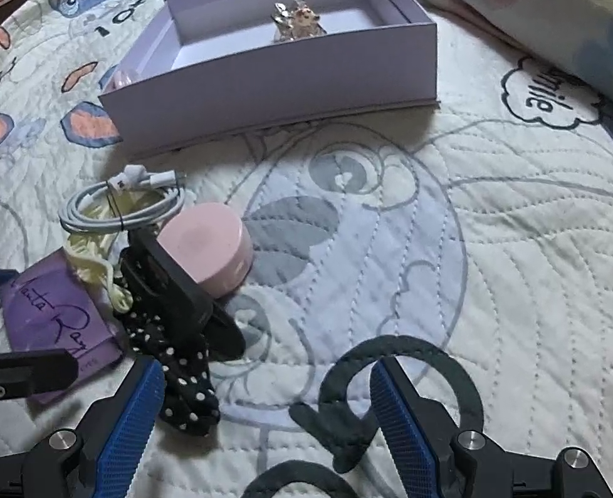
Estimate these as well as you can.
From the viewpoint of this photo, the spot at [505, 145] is 21.4 centimetres away.
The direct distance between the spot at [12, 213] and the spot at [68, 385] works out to 18.7 centimetres.
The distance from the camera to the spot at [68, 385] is 13.4 centimetres.
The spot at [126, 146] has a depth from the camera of 25.1 centimetres.
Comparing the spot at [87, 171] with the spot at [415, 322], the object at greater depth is the spot at [87, 171].
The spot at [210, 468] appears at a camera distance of 12.6 centimetres.
